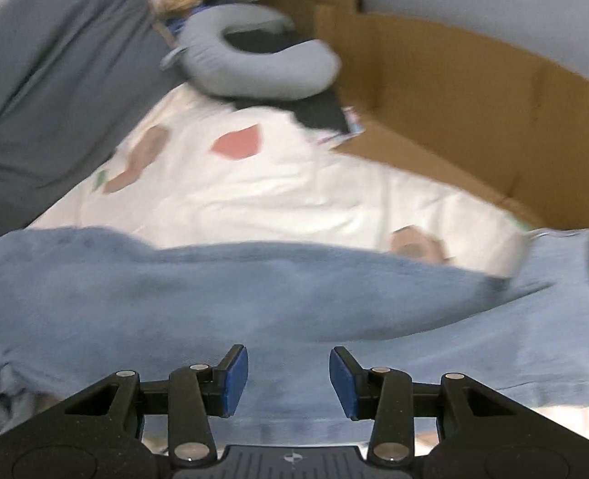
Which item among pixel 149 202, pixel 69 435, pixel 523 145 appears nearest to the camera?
pixel 69 435

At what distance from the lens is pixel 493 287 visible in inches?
12.18

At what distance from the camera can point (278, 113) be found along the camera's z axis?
50.1 centimetres

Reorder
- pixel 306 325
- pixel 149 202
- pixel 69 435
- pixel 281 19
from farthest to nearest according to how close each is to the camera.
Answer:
pixel 281 19
pixel 149 202
pixel 306 325
pixel 69 435

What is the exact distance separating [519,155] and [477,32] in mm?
178

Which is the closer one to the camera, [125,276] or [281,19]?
[125,276]

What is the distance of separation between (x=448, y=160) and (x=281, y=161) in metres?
0.26

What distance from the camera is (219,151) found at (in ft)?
1.55

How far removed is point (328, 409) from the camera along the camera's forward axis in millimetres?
241

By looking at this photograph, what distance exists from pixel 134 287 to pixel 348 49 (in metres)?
0.52

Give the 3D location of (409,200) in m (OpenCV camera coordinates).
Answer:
(0.149, -0.053, 0.423)

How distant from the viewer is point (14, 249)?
415mm

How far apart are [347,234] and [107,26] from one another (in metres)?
0.55

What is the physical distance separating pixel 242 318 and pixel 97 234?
26.4 centimetres

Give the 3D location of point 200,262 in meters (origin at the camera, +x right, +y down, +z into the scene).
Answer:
(-0.101, 0.023, 0.356)

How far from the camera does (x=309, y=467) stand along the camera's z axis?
1.98 inches

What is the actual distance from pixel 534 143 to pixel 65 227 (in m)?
0.68

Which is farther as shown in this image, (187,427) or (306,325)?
(306,325)

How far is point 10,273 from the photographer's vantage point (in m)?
0.39

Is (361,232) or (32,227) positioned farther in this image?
(32,227)

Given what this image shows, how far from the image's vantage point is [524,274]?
26.5 cm

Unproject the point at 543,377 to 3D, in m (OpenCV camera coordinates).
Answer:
(0.219, 0.115, 0.220)

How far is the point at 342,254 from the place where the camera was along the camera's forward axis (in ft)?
1.16
